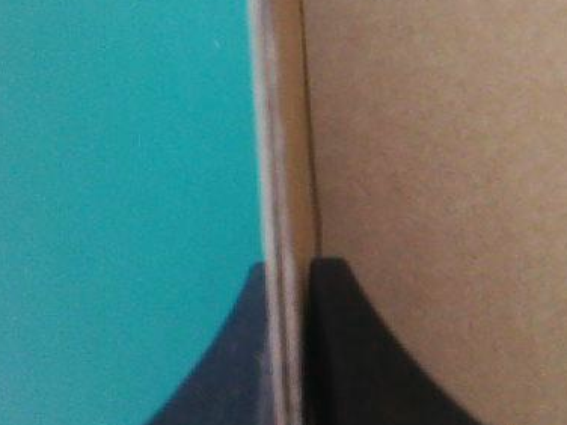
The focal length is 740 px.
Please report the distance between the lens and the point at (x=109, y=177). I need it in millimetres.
Approximately 389 millimetres

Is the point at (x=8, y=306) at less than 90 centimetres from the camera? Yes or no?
Yes

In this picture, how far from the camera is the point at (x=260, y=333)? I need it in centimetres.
Approximately 9.5 centimetres

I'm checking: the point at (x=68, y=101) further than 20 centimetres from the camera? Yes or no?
Yes

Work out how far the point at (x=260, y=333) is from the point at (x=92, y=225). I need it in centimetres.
Approximately 32.8 centimetres

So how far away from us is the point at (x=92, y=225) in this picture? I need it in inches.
Approximately 16.1 inches

